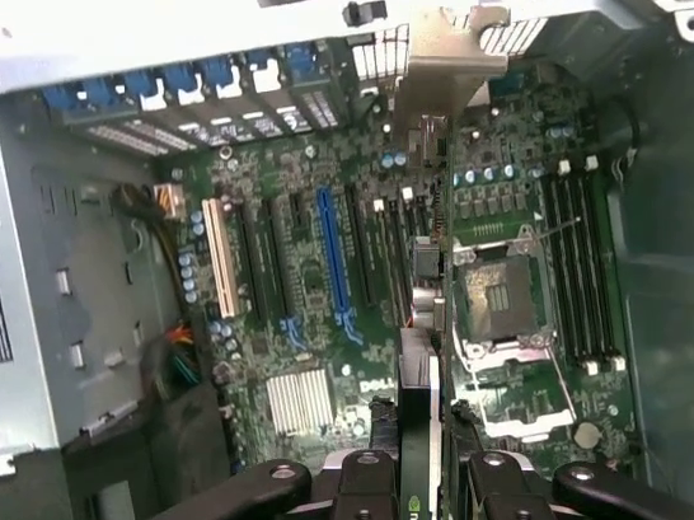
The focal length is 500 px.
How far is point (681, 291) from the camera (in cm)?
28.6
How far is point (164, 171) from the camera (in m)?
0.369
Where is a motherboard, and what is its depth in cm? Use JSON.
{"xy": [299, 226], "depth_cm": 36.9}
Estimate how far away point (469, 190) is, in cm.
37.0
